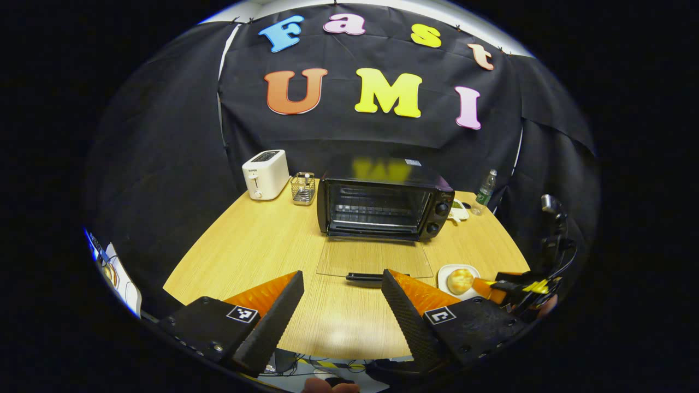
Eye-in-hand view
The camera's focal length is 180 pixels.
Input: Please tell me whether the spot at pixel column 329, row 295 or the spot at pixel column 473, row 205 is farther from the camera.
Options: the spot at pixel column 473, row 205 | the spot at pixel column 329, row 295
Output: the spot at pixel column 473, row 205
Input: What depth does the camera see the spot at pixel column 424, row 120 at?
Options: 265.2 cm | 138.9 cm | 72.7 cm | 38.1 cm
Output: 72.7 cm
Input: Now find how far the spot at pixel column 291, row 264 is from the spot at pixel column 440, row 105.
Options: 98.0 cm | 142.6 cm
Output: 98.0 cm
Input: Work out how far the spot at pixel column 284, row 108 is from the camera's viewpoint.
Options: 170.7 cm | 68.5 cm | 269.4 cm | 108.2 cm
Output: 68.5 cm
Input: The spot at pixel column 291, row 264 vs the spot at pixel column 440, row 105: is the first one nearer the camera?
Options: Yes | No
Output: Yes
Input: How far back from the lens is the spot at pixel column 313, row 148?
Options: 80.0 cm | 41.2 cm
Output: 80.0 cm
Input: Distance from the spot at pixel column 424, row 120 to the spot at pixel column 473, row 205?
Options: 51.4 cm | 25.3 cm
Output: 51.4 cm
